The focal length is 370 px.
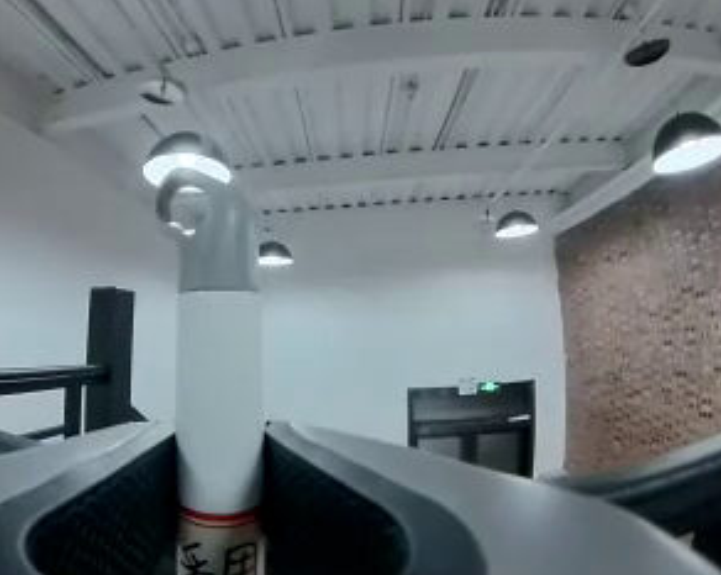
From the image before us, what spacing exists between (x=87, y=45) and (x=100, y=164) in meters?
1.322

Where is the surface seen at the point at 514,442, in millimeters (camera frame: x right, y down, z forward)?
(2390, 2314, 5708)

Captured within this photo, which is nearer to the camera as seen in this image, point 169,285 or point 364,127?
point 364,127

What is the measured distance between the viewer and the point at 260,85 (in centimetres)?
212.5

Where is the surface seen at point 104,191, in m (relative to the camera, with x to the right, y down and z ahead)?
(-2.380, -0.901, 2.882)

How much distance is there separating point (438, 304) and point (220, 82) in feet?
14.247

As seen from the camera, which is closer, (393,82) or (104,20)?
(104,20)

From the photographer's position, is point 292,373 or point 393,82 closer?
point 393,82

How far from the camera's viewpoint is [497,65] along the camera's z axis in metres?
2.218

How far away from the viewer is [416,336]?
18.105 feet

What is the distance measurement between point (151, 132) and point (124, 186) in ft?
2.460

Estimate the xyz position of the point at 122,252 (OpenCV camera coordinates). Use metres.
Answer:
(-2.378, -0.315, 3.232)

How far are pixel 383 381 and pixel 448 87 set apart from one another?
3.849 metres

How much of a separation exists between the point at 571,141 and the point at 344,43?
3276mm

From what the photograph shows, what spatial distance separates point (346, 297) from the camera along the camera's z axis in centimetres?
551.2

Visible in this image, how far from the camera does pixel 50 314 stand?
2.269 meters

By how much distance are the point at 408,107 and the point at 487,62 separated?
1085 millimetres

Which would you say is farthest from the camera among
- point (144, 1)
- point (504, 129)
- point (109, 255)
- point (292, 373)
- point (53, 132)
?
point (292, 373)

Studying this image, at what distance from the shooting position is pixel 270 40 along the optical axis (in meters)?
2.107

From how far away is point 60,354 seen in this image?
2392 millimetres

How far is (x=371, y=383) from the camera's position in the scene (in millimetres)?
5395

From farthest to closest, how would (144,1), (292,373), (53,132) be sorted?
(292,373) > (53,132) > (144,1)

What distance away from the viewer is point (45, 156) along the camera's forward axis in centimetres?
207.8
